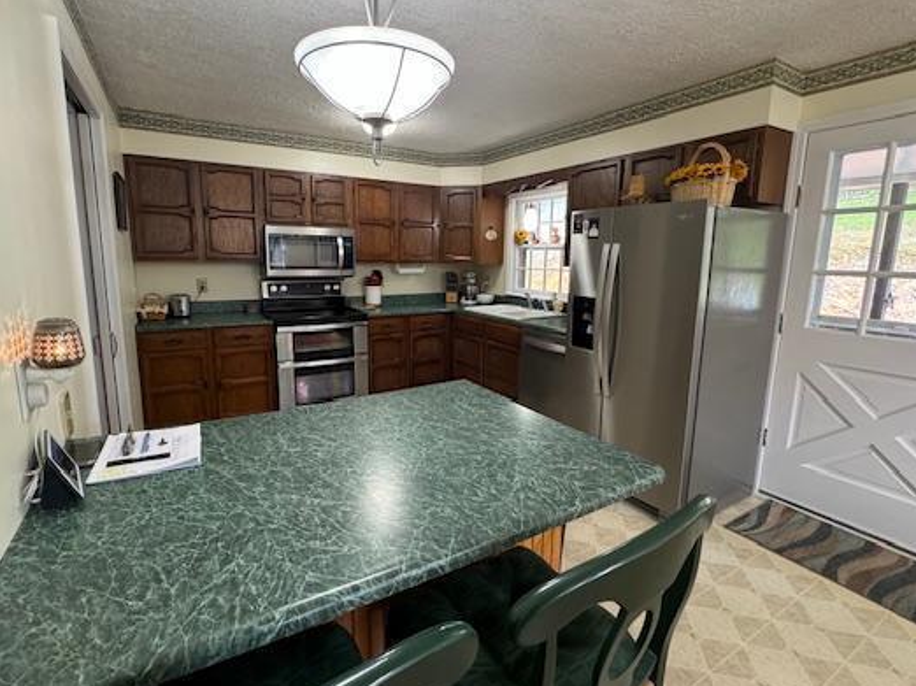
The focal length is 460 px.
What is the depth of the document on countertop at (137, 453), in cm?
120.3
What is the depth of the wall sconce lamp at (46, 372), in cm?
99.0
